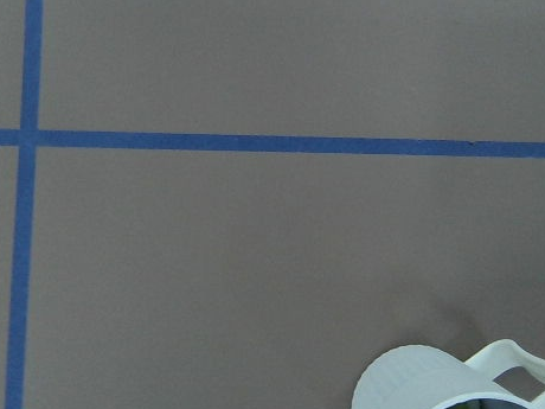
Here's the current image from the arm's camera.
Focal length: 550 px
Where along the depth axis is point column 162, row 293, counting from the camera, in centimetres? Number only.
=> 32.4
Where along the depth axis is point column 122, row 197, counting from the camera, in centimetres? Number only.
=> 32.4
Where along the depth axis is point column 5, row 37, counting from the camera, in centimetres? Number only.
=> 32.2
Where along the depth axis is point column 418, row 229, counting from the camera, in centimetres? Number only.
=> 33.4
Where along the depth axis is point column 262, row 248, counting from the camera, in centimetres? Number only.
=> 32.8
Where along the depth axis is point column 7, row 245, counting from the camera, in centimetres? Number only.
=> 32.0
